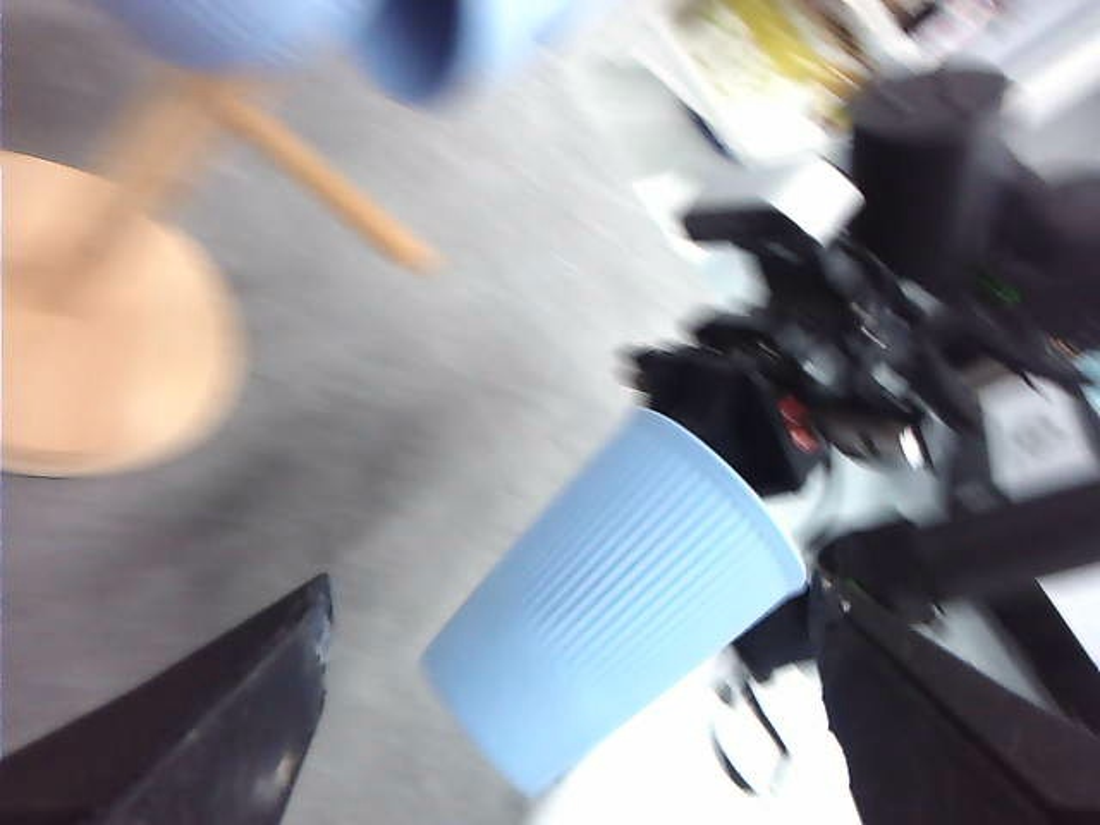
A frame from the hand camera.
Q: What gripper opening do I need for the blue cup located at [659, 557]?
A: About 5.7 cm.
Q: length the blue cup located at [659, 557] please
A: About 9.8 cm.
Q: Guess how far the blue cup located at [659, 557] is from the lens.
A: About 20.1 cm.
